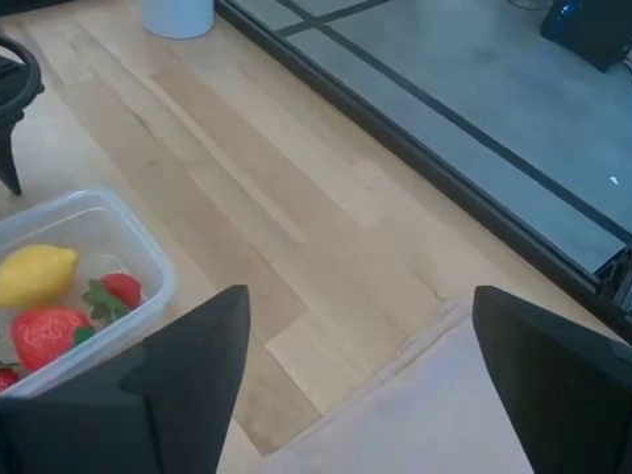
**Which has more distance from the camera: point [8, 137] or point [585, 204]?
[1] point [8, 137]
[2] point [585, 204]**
2

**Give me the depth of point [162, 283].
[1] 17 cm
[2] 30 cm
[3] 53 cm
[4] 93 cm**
2

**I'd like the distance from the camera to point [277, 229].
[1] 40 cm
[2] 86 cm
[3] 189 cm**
1

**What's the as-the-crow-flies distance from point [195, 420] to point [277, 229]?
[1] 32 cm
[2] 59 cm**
1

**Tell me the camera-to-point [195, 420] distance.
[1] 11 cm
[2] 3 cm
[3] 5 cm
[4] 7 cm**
4

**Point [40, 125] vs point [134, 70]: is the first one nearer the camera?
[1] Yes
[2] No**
1

